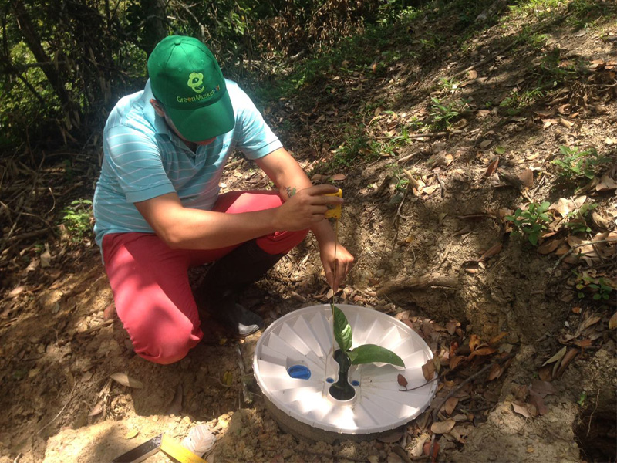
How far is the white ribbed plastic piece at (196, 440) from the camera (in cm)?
202.3
